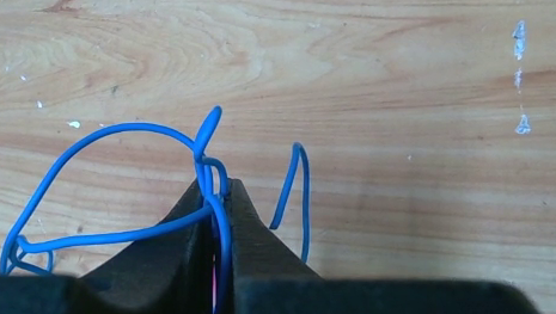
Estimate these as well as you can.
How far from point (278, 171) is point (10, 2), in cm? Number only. 18.9
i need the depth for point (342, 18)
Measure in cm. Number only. 21.1
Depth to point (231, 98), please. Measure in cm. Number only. 21.6
